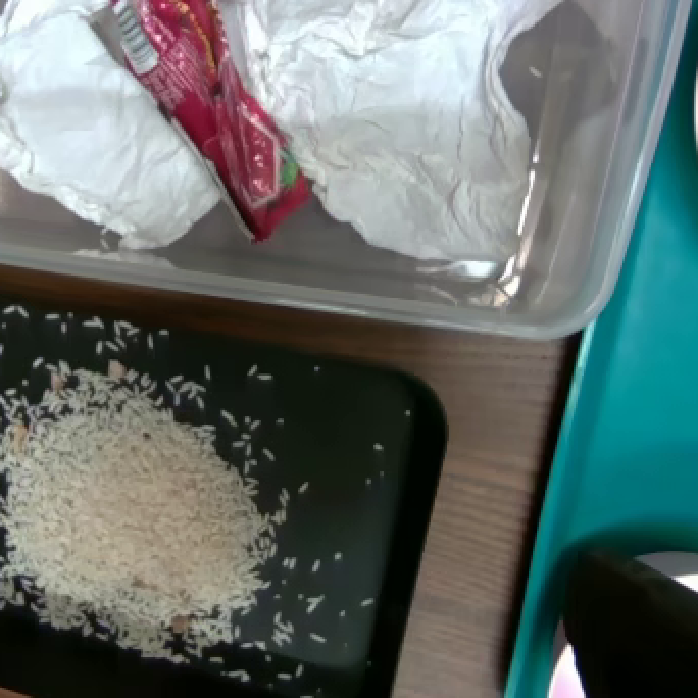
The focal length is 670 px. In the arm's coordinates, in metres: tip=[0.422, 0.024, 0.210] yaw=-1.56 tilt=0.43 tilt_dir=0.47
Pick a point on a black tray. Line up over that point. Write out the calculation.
Black tray: pixel (347, 407)
Going straight down, the gripper lands at: (343, 376)
Gap right in the picture ≈ 0.003 m
Gap up in the picture ≈ -0.015 m
Picture right, in the arm's axes = (cos(yaw), sin(yaw)) = (cos(-1.56), sin(-1.56)) = (0.011, -1.000)
Picture up, in the arm's axes = (-sin(yaw), cos(yaw)) = (1.000, 0.011)
Move = gap right × picture right + gap up × picture up = 0.003 × (0.011, -1.000) + (-0.015) × (1.000, 0.011) = (-0.015, -0.003) m
New position = tip + move = (0.422, 0.024) + (-0.015, -0.003) = (0.407, 0.021) m
Length of the move = √((-0.015)² + (-0.003)²) = 0.015 m
Lined up to begin with (within 0.02 m)? 0.015 < 0.02, so yes
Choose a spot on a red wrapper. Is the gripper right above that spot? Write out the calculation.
Red wrapper: pixel (162, 1)
Going straight down, the gripper lands at: (343, 376)
Gap right in the picture ≈ -0.072 m
Gap up in the picture ≈ 0.155 m
Picture right, in the arm's axes = (cos(yaw), sin(yaw)) = (cos(-1.56), sin(-1.56)) = (0.011, -1.000)
Picture up, in the arm's axes = (-sin(yaw), cos(yaw)) = (1.000, 0.011)
Move = gap right × picture right + gap up × picture up = -0.072 × (0.011, -1.000) + 0.155 × (1.000, 0.011) = (0.154, 0.074) m
New position = tip + move = (0.422, 0.024) + (0.154, 0.074) = (0.576, 0.098) m
Length of the move = √(0.154² + 0.074²) = 0.171 m
Lined up (within 0.02 m)? 0.171 ≥ 0.02, so no
